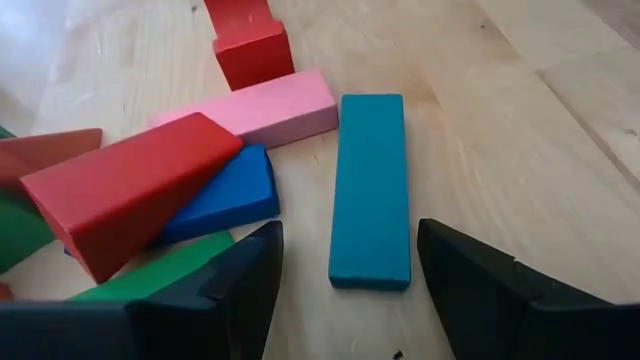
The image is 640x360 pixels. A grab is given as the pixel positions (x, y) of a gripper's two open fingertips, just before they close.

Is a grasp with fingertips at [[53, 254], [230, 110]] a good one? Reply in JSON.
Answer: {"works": false, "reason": "slips"}

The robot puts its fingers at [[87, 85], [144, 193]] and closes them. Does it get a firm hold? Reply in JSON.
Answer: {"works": false, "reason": "finger_hits_object"}

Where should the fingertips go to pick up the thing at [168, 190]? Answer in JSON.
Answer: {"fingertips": [[88, 146], [184, 255]]}

